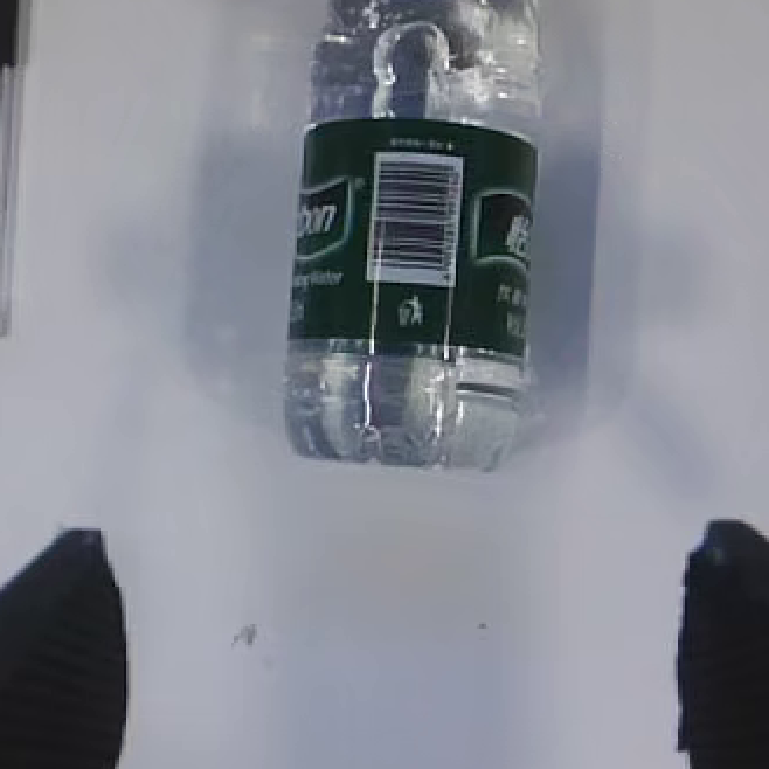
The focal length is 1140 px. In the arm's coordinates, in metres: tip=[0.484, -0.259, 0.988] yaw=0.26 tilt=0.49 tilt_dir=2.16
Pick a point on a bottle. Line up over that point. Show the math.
Bottle: pixel (407, 363)
Going straight down, the gripper lands at: (488, 445)
Gap right in the picture ≈ -0.018 m
Gap up in the picture ≈ 0.020 m
Picture right, in the arm's axes = (cos(yaw), sin(yaw)) = (cos(0.26), sin(0.26)) = (0.966, 0.257)
Picture up, in the arm's axes = (-sin(yaw), cos(yaw)) = (-0.257, 0.966)
Move = gap right * picture right + gap up * picture up = -0.018 * (0.966, 0.257) + 0.020 * (-0.257, 0.966) = (-0.023, 0.015) m
Goal = tip + move = (0.484, -0.259) + (-0.023, 0.015) = (0.461, -0.244) m
Distance to move = sqrt((-0.023)^2 + 0.015^2) = 0.027 m
Already lined up (within 0.02 m)? 0.027 >= 0.02, so no
